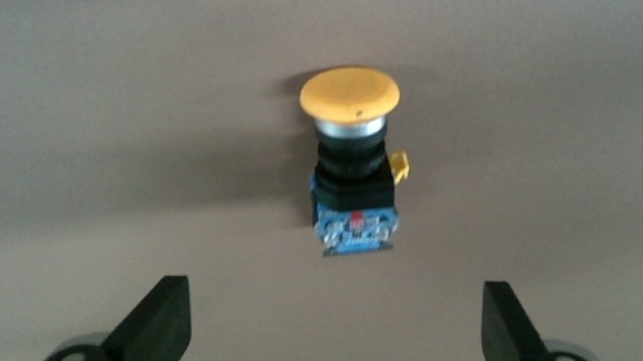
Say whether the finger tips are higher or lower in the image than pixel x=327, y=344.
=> higher
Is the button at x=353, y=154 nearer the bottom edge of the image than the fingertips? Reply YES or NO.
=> NO
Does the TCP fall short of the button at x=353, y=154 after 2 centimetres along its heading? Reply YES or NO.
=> YES
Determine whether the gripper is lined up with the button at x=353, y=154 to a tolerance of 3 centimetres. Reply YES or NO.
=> NO
